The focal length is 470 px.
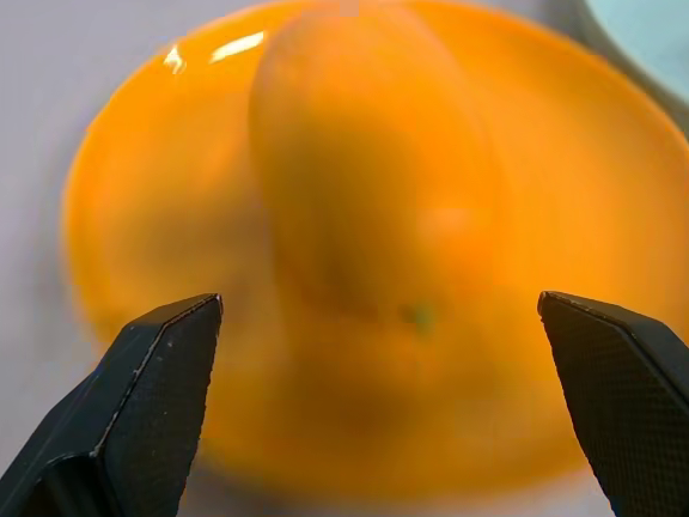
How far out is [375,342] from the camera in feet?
0.387

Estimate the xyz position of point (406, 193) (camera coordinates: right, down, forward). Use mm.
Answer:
(13, -14, 98)

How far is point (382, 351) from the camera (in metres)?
0.117

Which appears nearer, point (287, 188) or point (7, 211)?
point (287, 188)

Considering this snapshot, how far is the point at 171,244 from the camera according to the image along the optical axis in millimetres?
150

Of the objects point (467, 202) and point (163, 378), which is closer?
point (163, 378)

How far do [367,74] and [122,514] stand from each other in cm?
8.9

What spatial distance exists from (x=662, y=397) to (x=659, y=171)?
0.408 ft

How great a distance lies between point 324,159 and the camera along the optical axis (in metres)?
0.100

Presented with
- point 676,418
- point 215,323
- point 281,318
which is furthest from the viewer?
point 281,318

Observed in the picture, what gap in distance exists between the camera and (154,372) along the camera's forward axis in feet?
0.225

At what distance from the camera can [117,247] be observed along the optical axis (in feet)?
0.484

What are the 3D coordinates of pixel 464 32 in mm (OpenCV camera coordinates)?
(49, -92, 193)

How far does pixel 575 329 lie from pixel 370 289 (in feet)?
0.146

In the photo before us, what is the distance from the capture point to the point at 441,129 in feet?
0.330

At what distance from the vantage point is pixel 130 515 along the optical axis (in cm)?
6.1

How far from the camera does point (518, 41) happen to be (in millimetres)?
189

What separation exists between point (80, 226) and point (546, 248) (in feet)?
0.477

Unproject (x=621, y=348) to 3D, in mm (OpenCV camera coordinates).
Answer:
(44, 14, 74)

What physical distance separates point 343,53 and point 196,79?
0.346ft

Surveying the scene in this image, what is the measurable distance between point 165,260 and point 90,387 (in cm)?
8.7

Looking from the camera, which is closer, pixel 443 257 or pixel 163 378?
pixel 163 378

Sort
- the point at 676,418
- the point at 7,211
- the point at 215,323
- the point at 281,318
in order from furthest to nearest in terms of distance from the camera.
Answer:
the point at 7,211 → the point at 281,318 → the point at 215,323 → the point at 676,418
